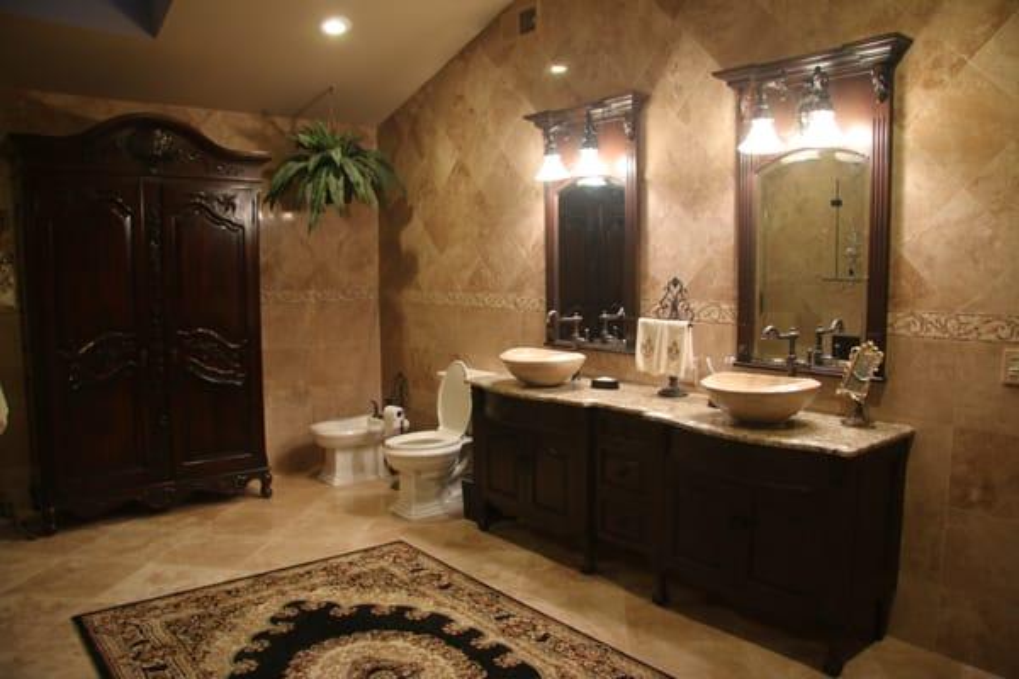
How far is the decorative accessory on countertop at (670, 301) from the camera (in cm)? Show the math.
Opposite edges: (673, 276), (673, 320)
Real span ≈ 20.5 cm
Span in pixels = 320 - 276 = 44 px
Focal length ≈ 810 px
Depth = focal length * real span / span in pixels = 810 * 20.5 / 44 = 377.4 cm
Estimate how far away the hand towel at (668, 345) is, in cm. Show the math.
Opposite edges: (666, 319), (666, 377)
Real span ≈ 26.4 cm
Span in pixels = 377 - 319 = 58 px
Depth = focal length * real span / span in pixels = 810 * 26.4 / 58 = 368.7 cm
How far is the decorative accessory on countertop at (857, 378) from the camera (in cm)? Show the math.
Opposite edges: (867, 340), (850, 425)
Real span ≈ 31.8 cm
Span in pixels = sqrt((867 - 850)^2 + (425 - 340)^2) = 87 px
Depth = focal length * real span / span in pixels = 810 * 31.8 / 87 = 296.1 cm
